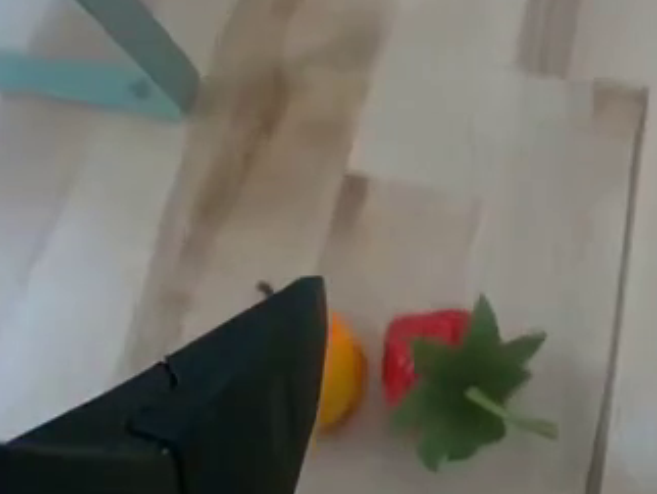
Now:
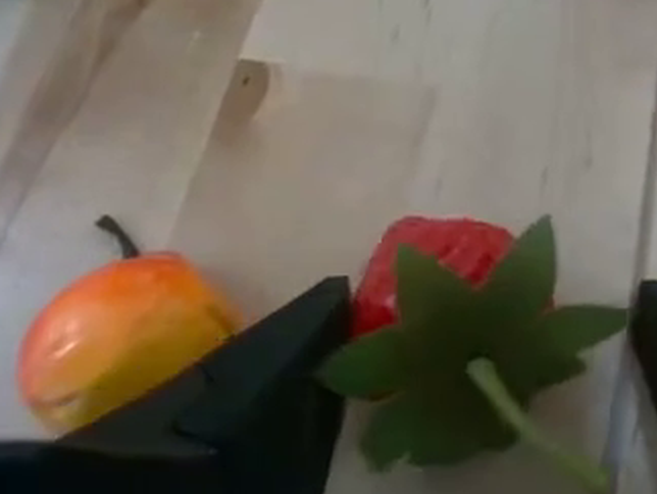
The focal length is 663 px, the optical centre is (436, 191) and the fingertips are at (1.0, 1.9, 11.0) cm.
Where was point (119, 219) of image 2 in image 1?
[271, 283]
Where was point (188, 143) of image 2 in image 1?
[314, 232]
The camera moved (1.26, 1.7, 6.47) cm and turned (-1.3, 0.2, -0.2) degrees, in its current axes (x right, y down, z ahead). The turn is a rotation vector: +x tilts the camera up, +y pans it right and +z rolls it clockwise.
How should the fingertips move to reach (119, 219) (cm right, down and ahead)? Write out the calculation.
Same point in image 1: (271, 283)
Lens distortion: small
With the camera's turn undone = (271, 283) rotated by (1.3, -0.2, 0.2) degrees = (269, 267)
Disparity in x = 269 − 119 = 150 px
Pixels from centre = 269 − 436 = -167 px
Depth = (focal length × move right − pixels from centre × move ahead) ÷ disparity = (663 × 1.26 − (-167) × 6.47) ÷ 150 = (835.38 − (-1080.49)) ÷ 150 = 1915.87 ÷ 150 = 12.8 cm
Right of the camera = (x − centre x) × depth ÷ focal length = (119 − 436) × 12.8 ÷ 663 = -6.1 cm
Down from the camera = (y − centre y) × depth ÷ focal length = (219 − 191) × 12.8 ÷ 663 = 0.5 cm
From the fingertips = (right, down, depth) − fingertips = (-6.1, 0.5, 12.8) − (1.0, 1.9, 11.0) = (-7.1, -1.4, 1.8) cm
Between the fingers? no
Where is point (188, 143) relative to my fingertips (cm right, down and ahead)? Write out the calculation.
Same point in image 1: (314, 232)
Lens distortion: small
With the camera's turn undone = (314, 232) rotated by (1.3, -0.2, 0.2) degrees = (312, 217)
Disparity in x = 312 − 188 = 124 px
Pixels from centre = 312 − 436 = -124 px
Depth = (focal length × move right − pixels from centre × move ahead) ÷ disparity = (663 × 1.26 − (-124) × 6.47) ÷ 124 = (835.38 − (-802.28)) ÷ 124 = 1637.66 ÷ 124 = 13.2 cm
Right of the camera = (x − centre x) × depth ÷ focal length = (188 − 436) × 13.2 ÷ 663 = -4.9 cm
Down from the camera = (y − centre y) × depth ÷ focal length = (143 − 191) × 13.2 ÷ 663 = -1.0 cm
From the fingertips = (right, down, depth) − fingertips = (-4.9, -1.0, 13.2) − (1.0, 1.9, 11.0) = (-5.9, -2.9, 2.2) cm
Between the fingers? no
